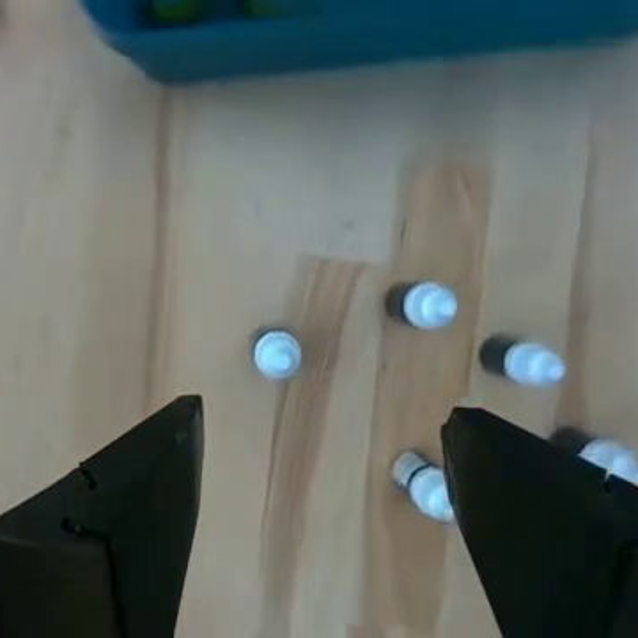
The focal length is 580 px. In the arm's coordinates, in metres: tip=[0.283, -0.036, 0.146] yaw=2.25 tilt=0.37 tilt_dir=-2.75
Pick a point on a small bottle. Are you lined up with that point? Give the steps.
Small bottle: at (420, 302)
Going straight down, the gripper lands at: (276, 379)
Offset right in the picture ≈ 0.055 m
Offset up in the picture ≈ 0.028 m
Picture right, in the arm's axes = (cos(yaw), sin(yaw)) = (cos(2.25), sin(2.25)) = (-0.628, 0.778)
Picture up, in the arm's axes = (-sin(yaw), cos(yaw)) = (-0.778, -0.628)
Move = offset right × picture right + offset up × picture up = 0.055 × (-0.628, 0.778) + 0.028 × (-0.778, -0.628) = (-0.056, 0.025) m
Target = tip + move = (0.283, -0.036) + (-0.056, 0.025) = (0.227, -0.011) m
Distance to move = √((-0.056)² + 0.025²) = 0.061 m
Lined up (within 0.02 m)? 0.061 ≥ 0.02, so no
